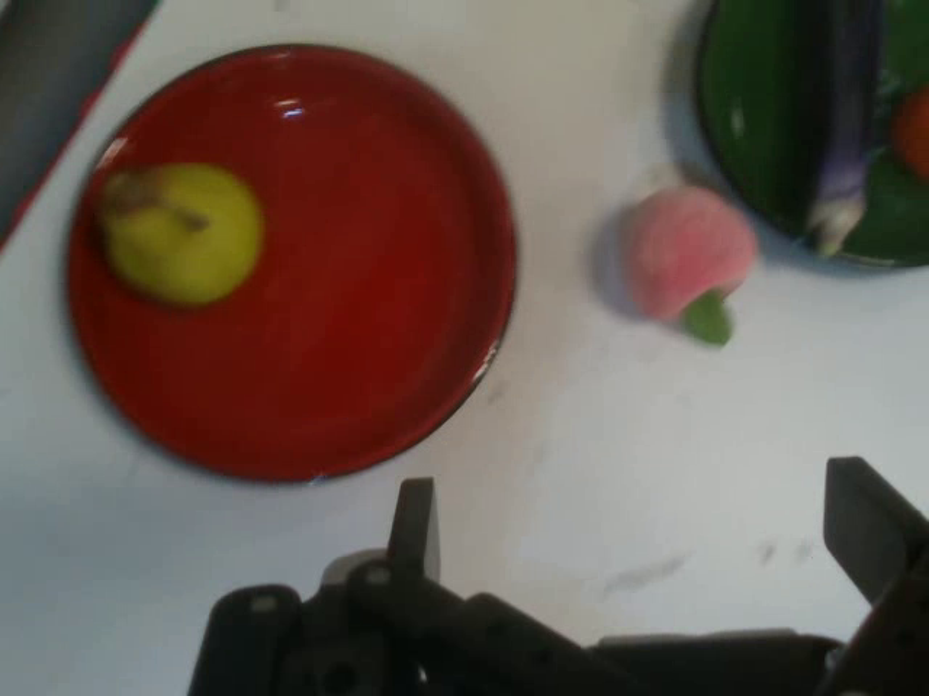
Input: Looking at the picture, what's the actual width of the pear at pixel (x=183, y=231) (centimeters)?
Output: Looks like 8 centimeters.
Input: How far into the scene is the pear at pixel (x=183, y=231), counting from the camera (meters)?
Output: 0.45 meters.
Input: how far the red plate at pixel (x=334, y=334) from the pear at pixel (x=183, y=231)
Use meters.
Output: My estimate is 0.10 meters.
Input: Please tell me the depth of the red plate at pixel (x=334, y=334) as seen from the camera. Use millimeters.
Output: Looks like 497 millimeters.
